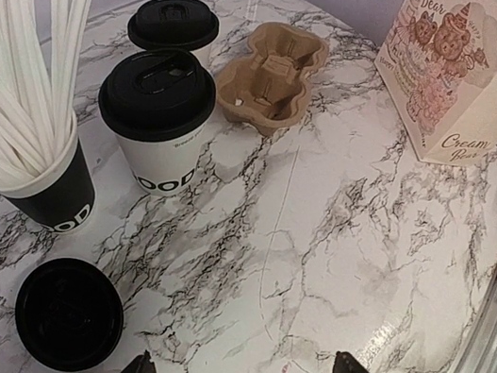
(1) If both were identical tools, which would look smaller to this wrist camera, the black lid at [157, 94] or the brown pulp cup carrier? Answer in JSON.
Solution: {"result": "the brown pulp cup carrier"}
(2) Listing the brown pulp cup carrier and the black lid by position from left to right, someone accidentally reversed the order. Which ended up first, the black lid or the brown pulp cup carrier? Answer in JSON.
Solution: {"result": "the brown pulp cup carrier"}
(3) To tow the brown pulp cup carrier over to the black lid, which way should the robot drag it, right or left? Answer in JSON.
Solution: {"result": "left"}
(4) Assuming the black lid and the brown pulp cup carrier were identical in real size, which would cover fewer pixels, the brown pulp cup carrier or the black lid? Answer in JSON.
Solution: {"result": "the brown pulp cup carrier"}
